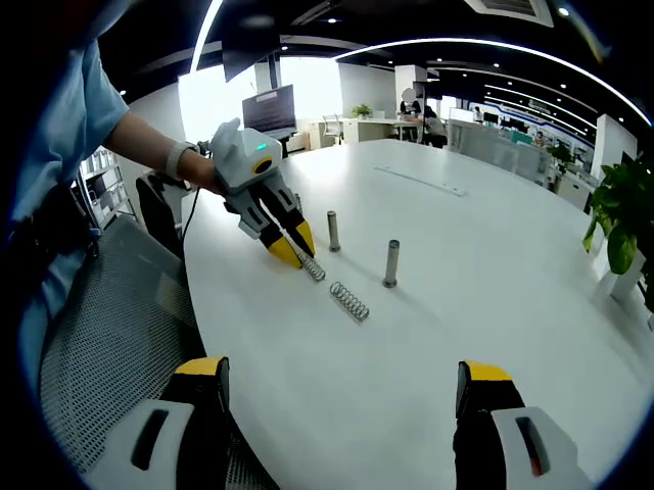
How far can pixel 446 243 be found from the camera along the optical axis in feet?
1.004

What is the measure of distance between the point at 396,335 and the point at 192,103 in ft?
14.373

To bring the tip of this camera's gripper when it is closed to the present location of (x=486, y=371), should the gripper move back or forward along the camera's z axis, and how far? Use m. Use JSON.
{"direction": "back", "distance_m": 0.021}

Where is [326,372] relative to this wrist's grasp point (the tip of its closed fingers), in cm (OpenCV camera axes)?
(-1.2, 3.8, 4.7)

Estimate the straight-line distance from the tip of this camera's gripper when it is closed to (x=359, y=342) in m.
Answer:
0.073

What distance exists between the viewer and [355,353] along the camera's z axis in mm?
185

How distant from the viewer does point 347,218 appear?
38.1cm

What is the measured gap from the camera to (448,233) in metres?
0.327

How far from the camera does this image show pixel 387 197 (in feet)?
1.464

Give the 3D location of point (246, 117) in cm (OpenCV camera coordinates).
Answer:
(-48.3, -76.6, 92.3)

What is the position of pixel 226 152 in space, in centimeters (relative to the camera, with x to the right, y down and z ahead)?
(-11.5, -11.2, 18.7)

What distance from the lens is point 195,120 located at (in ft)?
8.707

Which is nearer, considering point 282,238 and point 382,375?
point 382,375

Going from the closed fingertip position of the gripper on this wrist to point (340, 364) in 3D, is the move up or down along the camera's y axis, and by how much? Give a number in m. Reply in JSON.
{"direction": "down", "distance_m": 0.033}

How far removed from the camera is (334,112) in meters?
3.736

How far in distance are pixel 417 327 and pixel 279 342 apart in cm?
13.9

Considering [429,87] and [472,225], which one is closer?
[472,225]

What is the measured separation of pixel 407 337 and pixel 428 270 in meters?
0.107

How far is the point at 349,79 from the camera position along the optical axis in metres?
3.370

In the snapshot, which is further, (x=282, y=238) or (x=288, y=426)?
(x=282, y=238)

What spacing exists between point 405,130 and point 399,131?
0.158 metres

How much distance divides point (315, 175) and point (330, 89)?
4.199 meters

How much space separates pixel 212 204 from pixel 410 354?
59.2cm

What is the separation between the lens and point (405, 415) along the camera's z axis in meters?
0.133

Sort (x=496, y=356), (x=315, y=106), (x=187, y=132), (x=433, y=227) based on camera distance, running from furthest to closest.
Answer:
(x=315, y=106)
(x=187, y=132)
(x=433, y=227)
(x=496, y=356)

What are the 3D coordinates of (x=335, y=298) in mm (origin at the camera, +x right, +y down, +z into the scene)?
(0, 45, 241)

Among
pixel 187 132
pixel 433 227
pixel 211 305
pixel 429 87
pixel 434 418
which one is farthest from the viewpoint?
pixel 187 132
